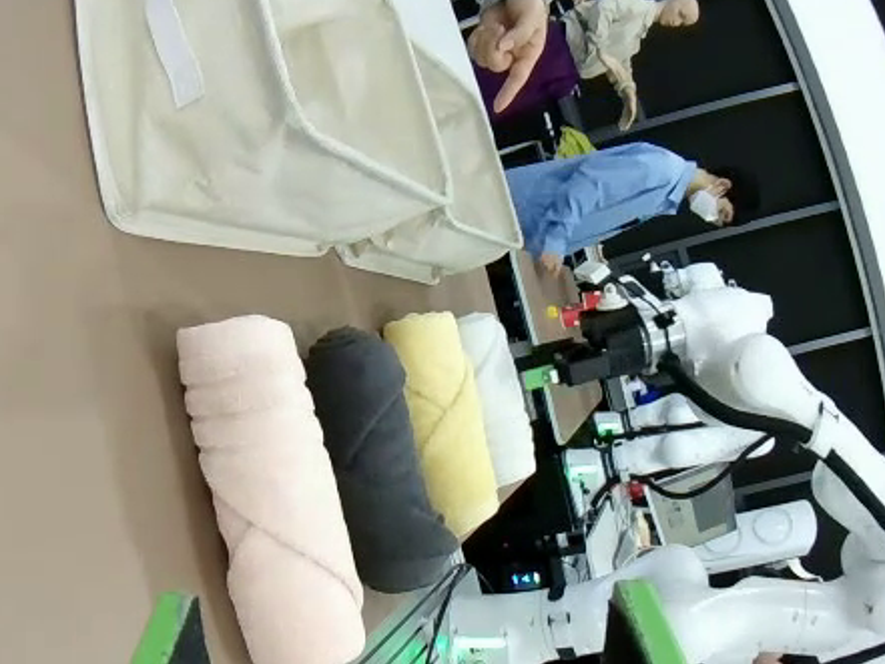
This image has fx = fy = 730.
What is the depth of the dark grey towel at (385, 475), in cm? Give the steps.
Actual size ≈ 20.6 cm
Endpoints: (345, 327), (415, 587)
Size in the image = sqrt((415 - 345)^2 + (587 - 327)^2) = 269 px
Distance = focal length * actual size / size in the image = 730 * 20.6 / 269 = 55.9 cm
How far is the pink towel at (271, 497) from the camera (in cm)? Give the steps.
Actual size ≈ 7.2 cm
Endpoints: (217, 511), (334, 481)
Size in the image = sqrt((334 - 217)^2 + (511 - 481)^2) = 121 px
Distance = focal length * actual size / size in the image = 730 * 7.2 / 121 = 43.4 cm
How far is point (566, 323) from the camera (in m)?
2.23
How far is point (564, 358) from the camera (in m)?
0.87
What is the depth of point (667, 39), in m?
3.69
